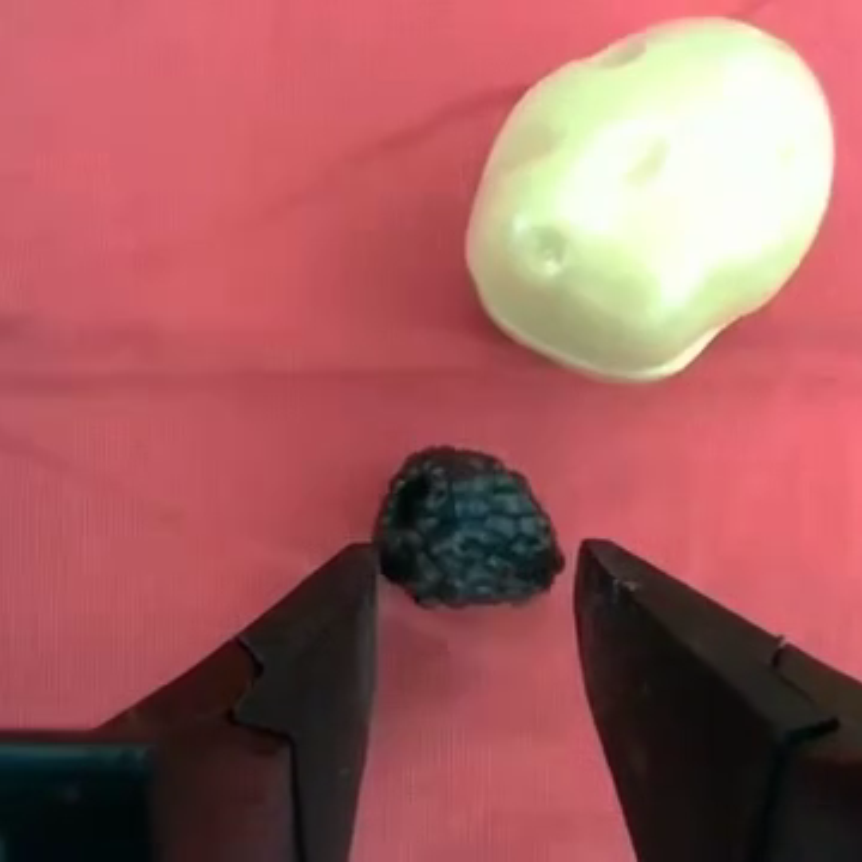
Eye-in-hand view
(1) Sliding a ruler held flat across the picture from its top edge downward, which of the tan potato located at [654, 195] or the small dark berry located at [468, 527] does the ruler reach first?
Solution: The tan potato.
(2) If I want a cropped picture showing the tan potato located at [654, 195] without the small dark berry located at [468, 527], should I cut from the right or left side?
Solution: Left.
(3) If the tan potato located at [654, 195] and the small dark berry located at [468, 527] were accidentally swapped, on which side of the small dark berry located at [468, 527] would the tan potato located at [654, 195] then be, left or right?
Solution: Left.
